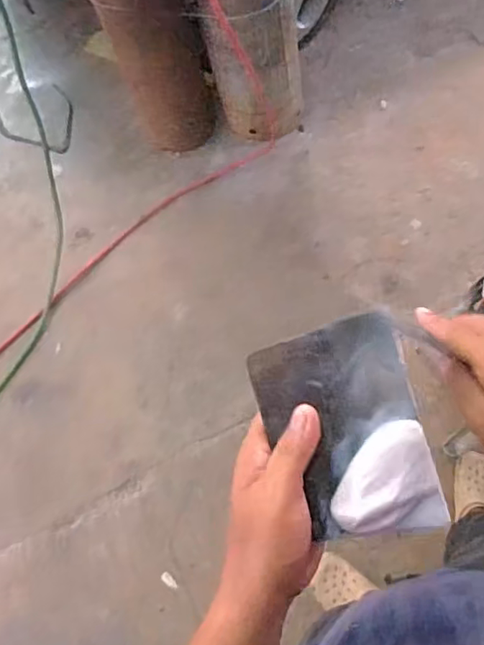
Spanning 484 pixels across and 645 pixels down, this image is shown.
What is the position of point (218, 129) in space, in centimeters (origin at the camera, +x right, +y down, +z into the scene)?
(-5.9, -59.3, 177.9)

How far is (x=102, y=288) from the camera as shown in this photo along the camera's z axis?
5.583 ft

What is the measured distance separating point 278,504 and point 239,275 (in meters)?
1.401

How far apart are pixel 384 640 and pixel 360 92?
1.859 m

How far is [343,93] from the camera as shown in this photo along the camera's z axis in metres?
2.020

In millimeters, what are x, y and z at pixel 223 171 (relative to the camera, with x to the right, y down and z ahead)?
(-43, -457, 1746)

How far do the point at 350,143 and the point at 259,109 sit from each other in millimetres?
280

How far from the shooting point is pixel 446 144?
1633 mm

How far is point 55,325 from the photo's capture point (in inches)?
66.50

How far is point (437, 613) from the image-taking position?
0.389 m

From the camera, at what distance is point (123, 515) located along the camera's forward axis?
60.58 inches

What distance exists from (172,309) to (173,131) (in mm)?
528

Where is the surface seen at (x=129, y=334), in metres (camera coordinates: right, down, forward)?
(-0.301, 0.031, 1.683)

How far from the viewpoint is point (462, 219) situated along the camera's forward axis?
164.9 cm

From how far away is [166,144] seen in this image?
1.826 meters

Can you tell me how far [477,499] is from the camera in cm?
131.7

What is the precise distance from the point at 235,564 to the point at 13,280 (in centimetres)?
159.7
